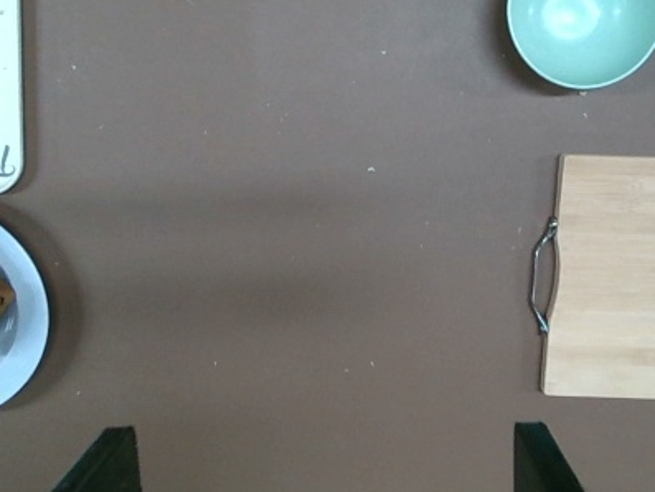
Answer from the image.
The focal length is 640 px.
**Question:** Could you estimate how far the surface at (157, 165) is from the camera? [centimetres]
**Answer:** 61.1 cm.

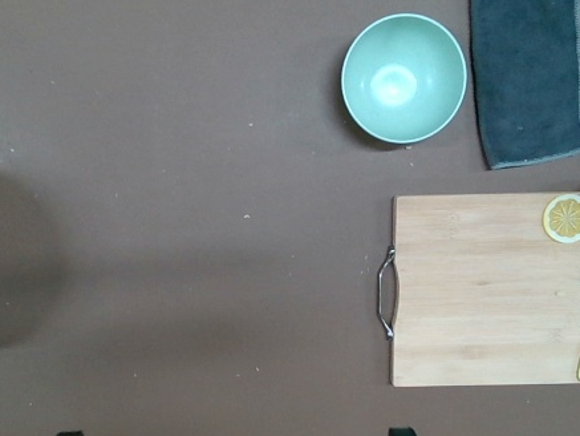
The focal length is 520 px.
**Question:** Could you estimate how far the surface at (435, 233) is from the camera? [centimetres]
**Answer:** 62.0 cm.

